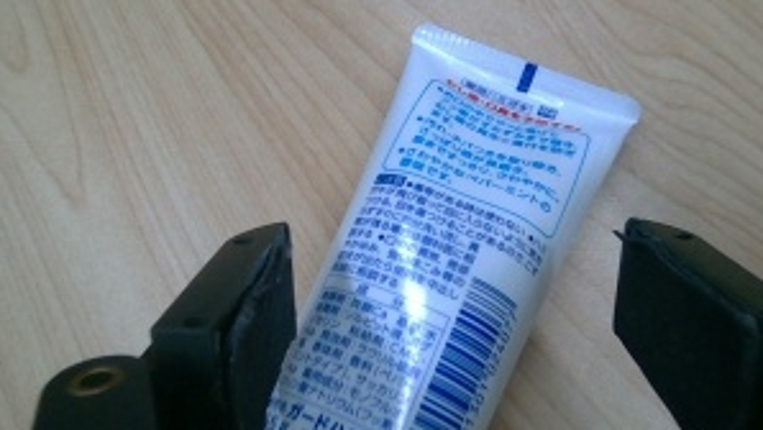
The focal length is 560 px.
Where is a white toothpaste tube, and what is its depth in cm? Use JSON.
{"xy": [505, 134], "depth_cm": 13.5}
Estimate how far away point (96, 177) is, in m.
0.15
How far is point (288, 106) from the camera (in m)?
0.15
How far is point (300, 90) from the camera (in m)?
0.16
